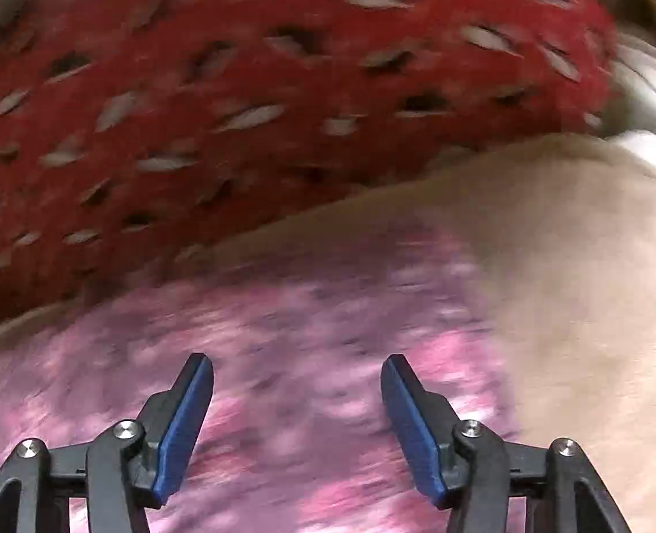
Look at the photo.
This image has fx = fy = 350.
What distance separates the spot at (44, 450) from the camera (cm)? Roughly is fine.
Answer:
From the viewpoint of this photo, the spot at (44, 450) is 6 centimeters away.
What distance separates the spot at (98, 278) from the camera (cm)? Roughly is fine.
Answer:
From the viewpoint of this photo, the spot at (98, 278) is 36 centimeters away.
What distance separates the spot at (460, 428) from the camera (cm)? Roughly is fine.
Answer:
From the viewpoint of this photo, the spot at (460, 428) is 8 centimeters away.
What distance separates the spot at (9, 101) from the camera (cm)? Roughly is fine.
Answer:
From the viewpoint of this photo, the spot at (9, 101) is 19 centimeters away.
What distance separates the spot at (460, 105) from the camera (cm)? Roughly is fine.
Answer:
From the viewpoint of this photo, the spot at (460, 105) is 26 centimeters away.
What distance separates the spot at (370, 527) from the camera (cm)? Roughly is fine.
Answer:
From the viewpoint of this photo, the spot at (370, 527) is 11 centimeters away.
